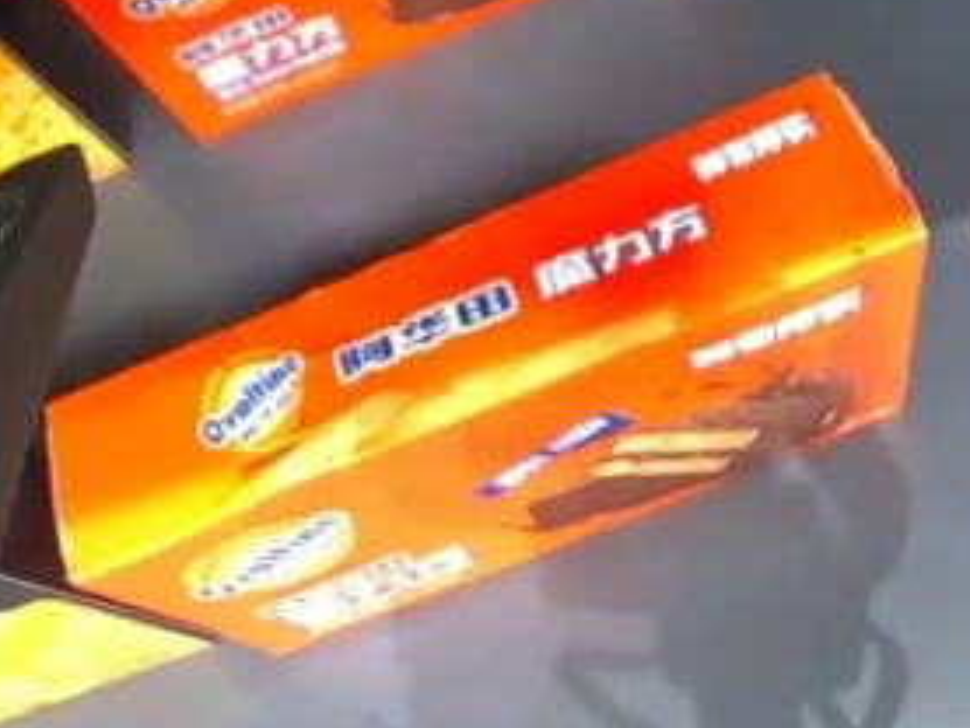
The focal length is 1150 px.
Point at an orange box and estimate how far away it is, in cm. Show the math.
Location: (635, 334)
Edge pixels: (66, 565), (919, 218)
Size in the image = √((919 - 66)² + (565 - 218)²) = 921 px
True size ≈ 17.3 cm
Distance = focal length × true size / size in the image = 1150 × 17.3 / 921 = 21.6 cm
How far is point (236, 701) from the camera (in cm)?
30.8
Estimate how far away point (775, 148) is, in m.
0.221
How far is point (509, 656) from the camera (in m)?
0.292
